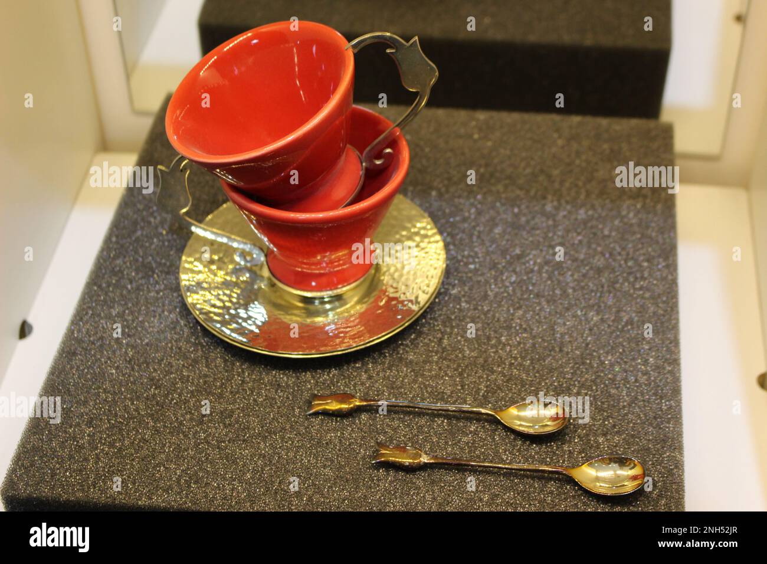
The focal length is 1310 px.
is the camera less than 1 m away from the gold spoon near (584, 475)
Return JSON.
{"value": true}
Could you tell me how far apart the spoon bowl near (533, 417) and the spot at (629, 167) really are in meters? Return JSON.
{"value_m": 0.188}
Could you check which is nearer to the camera, the gold saucer or the spot at (629, 167)? Return JSON.
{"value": "gold saucer"}
